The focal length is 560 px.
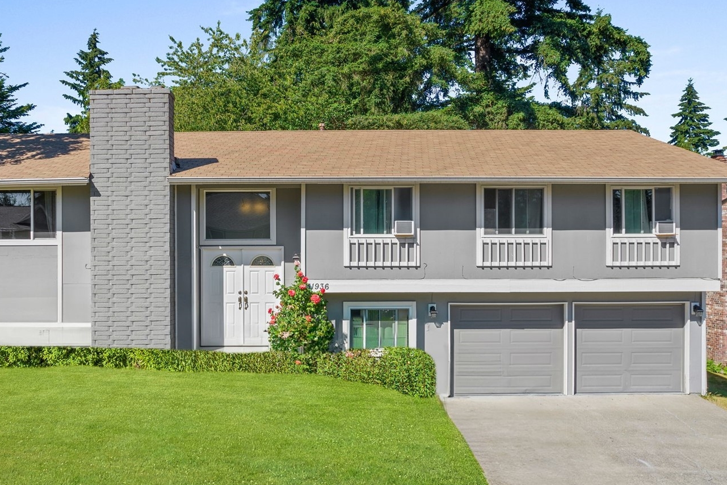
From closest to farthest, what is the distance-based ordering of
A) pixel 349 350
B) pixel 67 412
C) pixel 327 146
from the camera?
1. pixel 67 412
2. pixel 349 350
3. pixel 327 146

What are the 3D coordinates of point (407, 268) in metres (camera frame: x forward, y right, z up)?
(12.57, 0.96, -0.59)

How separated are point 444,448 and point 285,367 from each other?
4.34m

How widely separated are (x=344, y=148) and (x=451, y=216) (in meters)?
3.62

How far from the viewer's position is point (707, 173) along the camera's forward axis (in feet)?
41.8

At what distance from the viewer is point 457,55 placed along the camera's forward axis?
2723 centimetres

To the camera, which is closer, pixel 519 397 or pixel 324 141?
pixel 519 397

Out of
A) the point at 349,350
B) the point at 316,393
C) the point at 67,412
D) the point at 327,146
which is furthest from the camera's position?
the point at 327,146

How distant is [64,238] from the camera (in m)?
12.4

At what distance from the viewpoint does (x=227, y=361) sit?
11.9 meters

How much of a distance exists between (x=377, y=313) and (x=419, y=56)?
53.9 feet

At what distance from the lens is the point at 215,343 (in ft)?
42.3

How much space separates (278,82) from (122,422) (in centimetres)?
2324

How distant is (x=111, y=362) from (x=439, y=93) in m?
21.1

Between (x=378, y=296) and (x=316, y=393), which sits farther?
(x=378, y=296)

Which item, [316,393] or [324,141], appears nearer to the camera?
[316,393]

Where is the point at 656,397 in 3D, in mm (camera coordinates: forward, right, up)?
(13090, 6531, -3490)

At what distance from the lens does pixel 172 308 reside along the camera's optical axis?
12.4 m

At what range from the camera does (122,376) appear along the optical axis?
36.1 feet

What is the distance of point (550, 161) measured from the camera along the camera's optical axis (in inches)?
533

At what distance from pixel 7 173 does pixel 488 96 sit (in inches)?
797

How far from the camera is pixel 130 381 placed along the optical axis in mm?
10689

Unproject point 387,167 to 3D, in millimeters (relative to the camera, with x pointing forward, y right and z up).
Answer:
(12698, 525, 1666)
